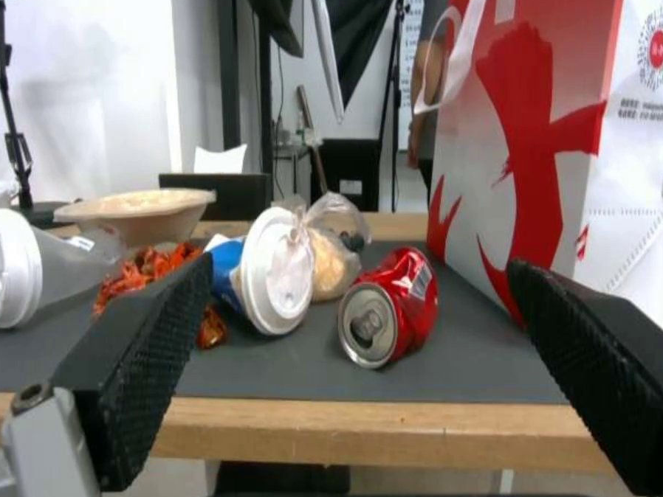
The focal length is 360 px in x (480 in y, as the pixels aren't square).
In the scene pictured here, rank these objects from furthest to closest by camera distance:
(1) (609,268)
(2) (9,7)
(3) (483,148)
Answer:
(2) (9,7), (3) (483,148), (1) (609,268)

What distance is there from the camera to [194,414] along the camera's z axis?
0.778 ft

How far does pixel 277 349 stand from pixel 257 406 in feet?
0.21

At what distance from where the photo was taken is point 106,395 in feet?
0.22

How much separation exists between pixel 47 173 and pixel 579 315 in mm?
1086

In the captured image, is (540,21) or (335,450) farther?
(540,21)

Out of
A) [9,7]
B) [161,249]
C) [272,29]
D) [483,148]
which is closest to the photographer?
[483,148]

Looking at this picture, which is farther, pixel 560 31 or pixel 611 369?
pixel 560 31

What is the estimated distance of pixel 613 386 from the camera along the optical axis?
7.9 cm

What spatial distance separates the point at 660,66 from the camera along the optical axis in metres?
0.27

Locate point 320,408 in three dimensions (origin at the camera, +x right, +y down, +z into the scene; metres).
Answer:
(-0.008, 0.082, 0.242)

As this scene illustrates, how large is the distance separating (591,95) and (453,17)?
0.613ft

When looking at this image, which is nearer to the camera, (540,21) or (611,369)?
(611,369)

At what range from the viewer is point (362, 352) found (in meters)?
0.28

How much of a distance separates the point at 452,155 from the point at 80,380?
44.0 centimetres

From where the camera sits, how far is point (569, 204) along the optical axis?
28.1 centimetres

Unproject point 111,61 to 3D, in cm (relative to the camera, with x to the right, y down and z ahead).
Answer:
(-50.1, -31.9, 79.8)

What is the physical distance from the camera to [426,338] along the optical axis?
31.3cm

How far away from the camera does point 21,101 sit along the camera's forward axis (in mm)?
820

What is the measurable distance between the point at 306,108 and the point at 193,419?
98.31 inches

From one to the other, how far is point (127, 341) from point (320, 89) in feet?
8.84

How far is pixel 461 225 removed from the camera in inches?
17.13

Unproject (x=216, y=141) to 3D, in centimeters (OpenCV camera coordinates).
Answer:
(-33.0, -22.9, 101.9)
